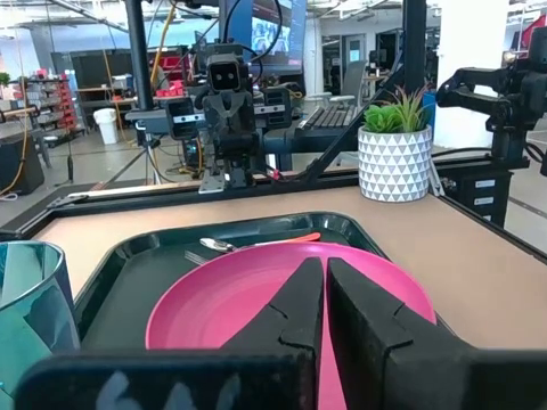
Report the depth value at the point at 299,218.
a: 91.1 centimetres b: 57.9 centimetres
b
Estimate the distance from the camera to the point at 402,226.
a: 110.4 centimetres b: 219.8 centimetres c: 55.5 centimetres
c
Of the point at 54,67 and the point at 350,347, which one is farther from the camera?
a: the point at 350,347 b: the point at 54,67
b
